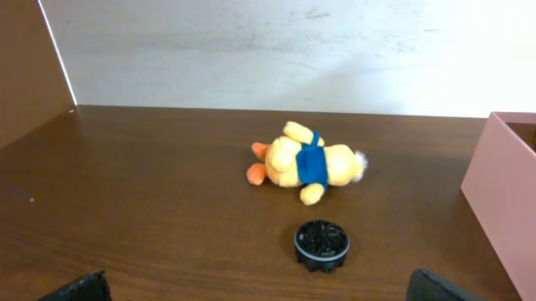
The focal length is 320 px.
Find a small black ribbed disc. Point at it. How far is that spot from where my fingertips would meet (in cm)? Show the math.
Where the fingertips would meet: pixel (257, 288), depth ≈ 9.5 cm
Small black ribbed disc: pixel (324, 244), depth ≈ 30.0 cm
Forward = object depth − fingertip depth = 30.0 − 9.5 = 20.5 cm
Right of the fingertips ≈ 6.1 cm
Down from the fingertips ≈ 3.1 cm
Straight-line distance = √(forward² + right² + down²) = √(20.5² + 6.1² + 3.1²) = 21.6 cm
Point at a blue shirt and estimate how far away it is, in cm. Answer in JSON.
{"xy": [308, 166], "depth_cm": 37.2}
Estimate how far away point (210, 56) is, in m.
0.578
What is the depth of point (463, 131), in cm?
51.9
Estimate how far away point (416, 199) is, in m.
0.381
